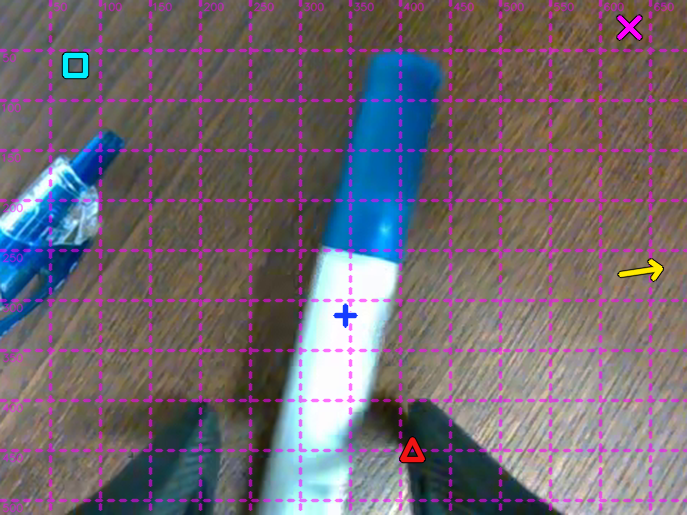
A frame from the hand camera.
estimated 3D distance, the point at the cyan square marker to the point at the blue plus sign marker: 0.080 m
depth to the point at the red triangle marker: 0.091 m
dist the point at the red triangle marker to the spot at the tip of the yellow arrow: 0.067 m
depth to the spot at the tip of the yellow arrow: 0.104 m
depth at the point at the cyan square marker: 0.098 m
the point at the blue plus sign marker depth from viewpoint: 0.087 m
